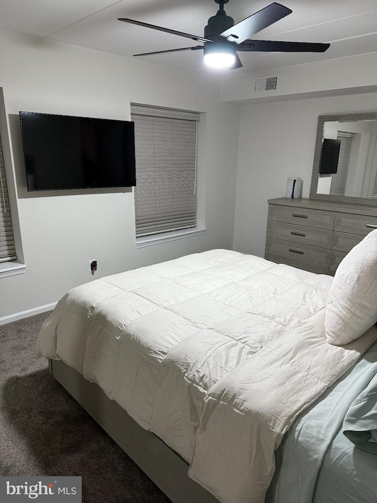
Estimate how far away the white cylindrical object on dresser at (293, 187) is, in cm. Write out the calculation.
Opposite edges: (294, 177), (294, 198)
Actual size ≈ 27.8 cm
Size in pixels = 198 − 177 = 21 px
Focal length ≈ 350 px
Depth = focal length × actual size ÷ size in pixels = 350 × 27.8 ÷ 21 = 463.3 cm
